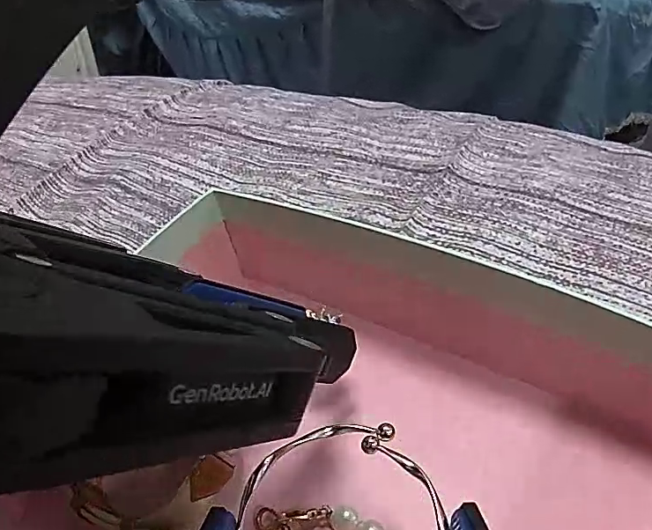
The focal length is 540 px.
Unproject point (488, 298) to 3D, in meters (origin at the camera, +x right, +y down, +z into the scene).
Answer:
(0.050, 0.009, 0.162)

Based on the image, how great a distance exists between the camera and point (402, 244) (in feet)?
0.56

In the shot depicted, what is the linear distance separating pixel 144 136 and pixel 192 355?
0.32 m

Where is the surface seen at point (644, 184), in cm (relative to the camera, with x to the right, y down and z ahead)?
(17.1, -5.2, 25.8)

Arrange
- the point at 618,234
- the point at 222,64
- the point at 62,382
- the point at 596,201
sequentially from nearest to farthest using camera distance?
1. the point at 62,382
2. the point at 618,234
3. the point at 596,201
4. the point at 222,64

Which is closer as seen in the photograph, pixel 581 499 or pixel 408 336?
pixel 581 499

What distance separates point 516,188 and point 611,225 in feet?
0.17

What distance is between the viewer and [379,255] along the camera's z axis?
180 mm

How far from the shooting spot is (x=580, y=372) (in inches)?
6.06

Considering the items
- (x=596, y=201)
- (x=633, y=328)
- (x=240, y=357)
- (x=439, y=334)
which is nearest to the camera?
(x=240, y=357)

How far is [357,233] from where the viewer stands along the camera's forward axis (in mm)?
180

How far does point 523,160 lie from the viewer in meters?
0.29

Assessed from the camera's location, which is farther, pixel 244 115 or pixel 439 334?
pixel 244 115

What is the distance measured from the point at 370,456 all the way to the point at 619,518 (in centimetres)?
8.3

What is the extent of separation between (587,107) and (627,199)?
20.98 inches

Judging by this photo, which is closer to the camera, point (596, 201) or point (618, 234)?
point (618, 234)

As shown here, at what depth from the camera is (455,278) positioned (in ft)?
0.54

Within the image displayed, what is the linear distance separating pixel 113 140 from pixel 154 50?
1323 millimetres

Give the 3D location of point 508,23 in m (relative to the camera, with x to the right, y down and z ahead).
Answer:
(0.228, -0.326, 0.629)

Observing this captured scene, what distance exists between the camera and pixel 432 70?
0.72 m

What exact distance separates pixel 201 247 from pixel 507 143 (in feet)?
0.62

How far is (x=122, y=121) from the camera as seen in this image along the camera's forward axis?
0.38m

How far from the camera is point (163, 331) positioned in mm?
67
